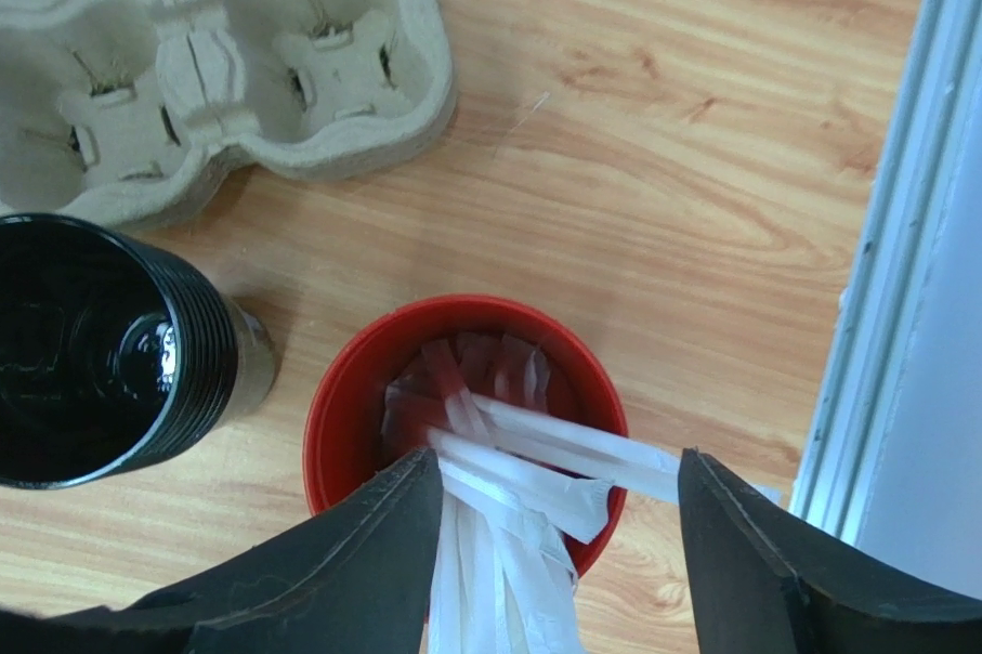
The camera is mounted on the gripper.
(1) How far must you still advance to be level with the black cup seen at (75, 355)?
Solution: 0.110 meters.
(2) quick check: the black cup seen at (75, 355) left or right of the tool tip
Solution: Left.
